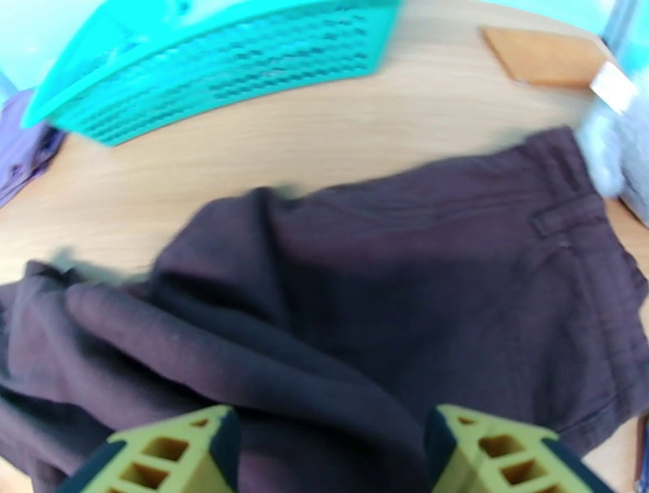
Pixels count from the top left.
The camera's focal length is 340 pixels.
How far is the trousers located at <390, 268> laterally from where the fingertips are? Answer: right 2.9cm
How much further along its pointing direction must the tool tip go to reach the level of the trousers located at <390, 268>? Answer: 10.1cm
